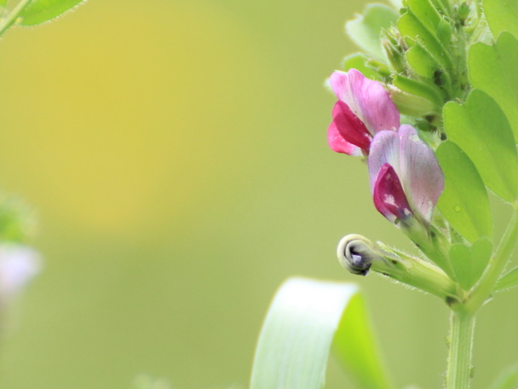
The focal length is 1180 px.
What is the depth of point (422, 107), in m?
0.196
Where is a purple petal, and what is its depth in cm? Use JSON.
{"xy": [420, 172], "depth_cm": 18.7}
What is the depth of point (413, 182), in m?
0.187
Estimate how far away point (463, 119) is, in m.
0.189
